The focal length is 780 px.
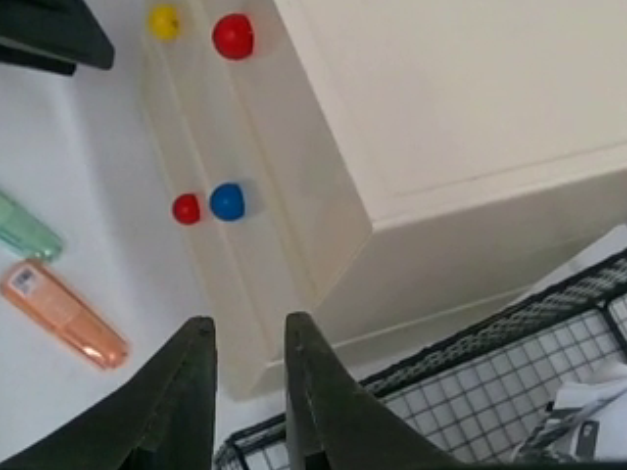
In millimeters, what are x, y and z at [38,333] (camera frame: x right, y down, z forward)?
(-160, 57, 442)

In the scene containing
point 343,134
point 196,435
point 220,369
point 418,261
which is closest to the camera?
point 196,435

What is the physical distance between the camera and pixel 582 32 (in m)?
0.32

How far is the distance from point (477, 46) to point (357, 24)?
4.8 cm

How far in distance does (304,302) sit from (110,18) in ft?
1.07

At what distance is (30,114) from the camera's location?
1.642ft

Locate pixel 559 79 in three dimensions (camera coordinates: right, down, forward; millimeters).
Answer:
(94, -60, 301)

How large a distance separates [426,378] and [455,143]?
0.25 metres

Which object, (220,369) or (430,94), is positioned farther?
(220,369)

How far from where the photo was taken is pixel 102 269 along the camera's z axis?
469 millimetres

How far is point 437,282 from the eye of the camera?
1.139 ft

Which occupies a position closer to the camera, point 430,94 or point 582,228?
point 430,94

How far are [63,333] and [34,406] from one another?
4.3 cm

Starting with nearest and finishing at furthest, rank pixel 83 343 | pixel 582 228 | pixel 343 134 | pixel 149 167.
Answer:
pixel 343 134 < pixel 582 228 < pixel 83 343 < pixel 149 167

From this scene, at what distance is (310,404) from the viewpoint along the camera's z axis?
0.10m

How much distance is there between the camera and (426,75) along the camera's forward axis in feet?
0.94

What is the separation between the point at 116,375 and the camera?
44.4 cm

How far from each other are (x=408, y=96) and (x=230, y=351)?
22.3 centimetres

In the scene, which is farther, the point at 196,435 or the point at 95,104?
the point at 95,104

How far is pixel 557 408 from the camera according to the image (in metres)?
0.26

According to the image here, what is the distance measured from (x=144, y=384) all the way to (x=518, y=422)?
43.4 cm

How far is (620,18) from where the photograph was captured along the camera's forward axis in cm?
32.5

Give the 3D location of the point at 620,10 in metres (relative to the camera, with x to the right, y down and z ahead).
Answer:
(0.128, -0.094, 0.327)
